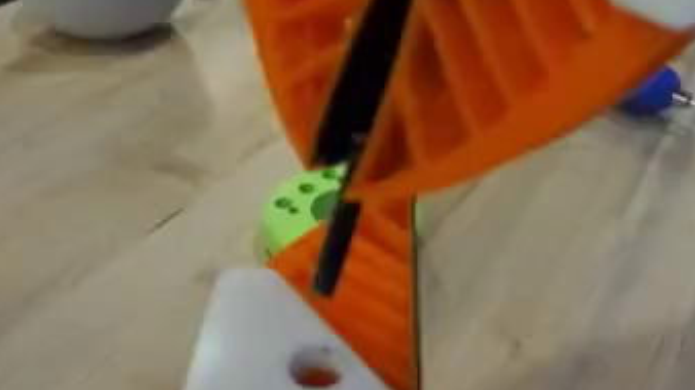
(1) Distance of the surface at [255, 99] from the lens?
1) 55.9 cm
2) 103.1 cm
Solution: 1)
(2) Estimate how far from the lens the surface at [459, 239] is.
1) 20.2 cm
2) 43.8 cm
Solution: 2)
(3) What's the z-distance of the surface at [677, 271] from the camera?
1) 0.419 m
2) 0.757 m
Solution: 1)
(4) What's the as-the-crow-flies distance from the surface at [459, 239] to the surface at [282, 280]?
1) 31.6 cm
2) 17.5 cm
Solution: 1)
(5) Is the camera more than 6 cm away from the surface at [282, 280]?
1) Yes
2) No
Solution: 1)
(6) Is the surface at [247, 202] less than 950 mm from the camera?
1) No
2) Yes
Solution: 2)
